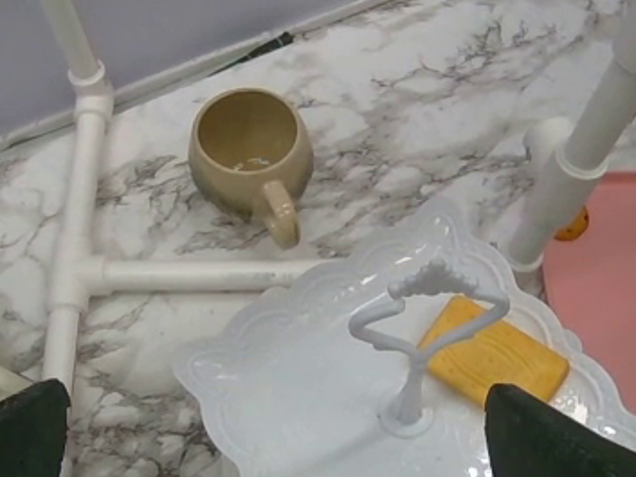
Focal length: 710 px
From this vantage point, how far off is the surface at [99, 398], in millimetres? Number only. 549
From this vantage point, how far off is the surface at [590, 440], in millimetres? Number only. 107
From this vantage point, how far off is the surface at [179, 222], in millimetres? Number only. 628
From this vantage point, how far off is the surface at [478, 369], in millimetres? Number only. 288
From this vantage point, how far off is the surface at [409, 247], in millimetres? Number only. 319
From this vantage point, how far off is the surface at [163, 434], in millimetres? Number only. 535
